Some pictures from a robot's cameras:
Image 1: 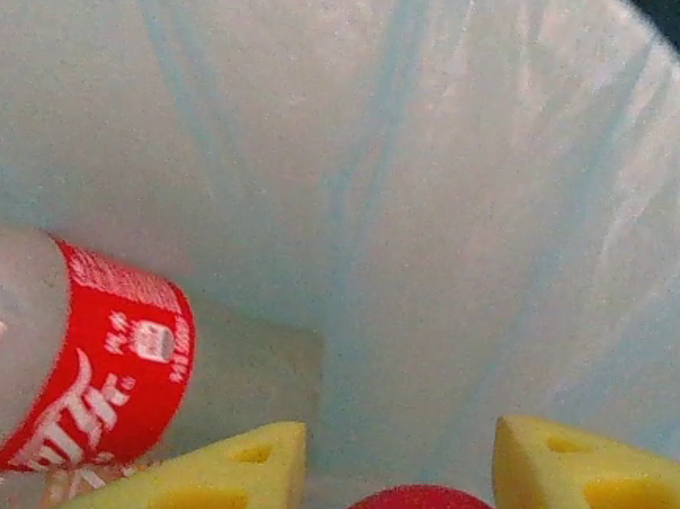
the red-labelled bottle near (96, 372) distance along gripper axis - 5 cm
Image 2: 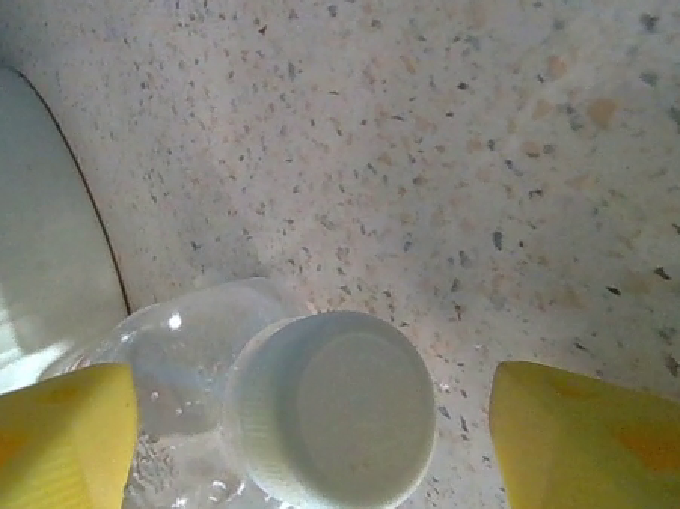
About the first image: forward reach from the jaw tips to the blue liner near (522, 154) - 8 cm
